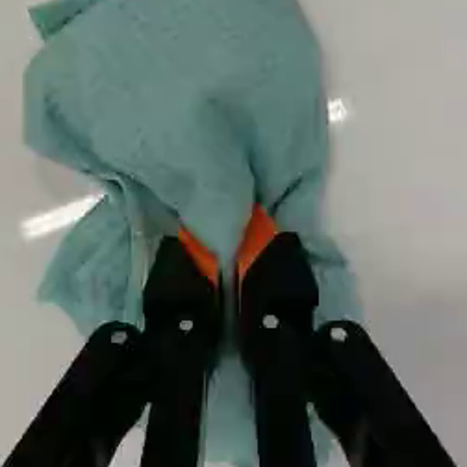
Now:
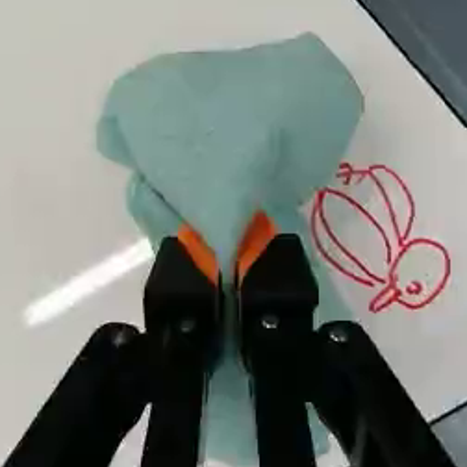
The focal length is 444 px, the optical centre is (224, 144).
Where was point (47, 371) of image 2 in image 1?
out of view
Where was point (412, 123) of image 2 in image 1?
out of view
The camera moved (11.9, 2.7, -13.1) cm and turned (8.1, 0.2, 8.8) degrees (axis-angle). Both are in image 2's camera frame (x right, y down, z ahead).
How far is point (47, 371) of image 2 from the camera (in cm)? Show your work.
Match in image 1: out of view, so can't triangulate
Depth by eye ≈ 32.0 cm
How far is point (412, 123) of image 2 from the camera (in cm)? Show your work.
Match in image 1: out of view, so can't triangulate
Depth by eye ≈ 28.6 cm
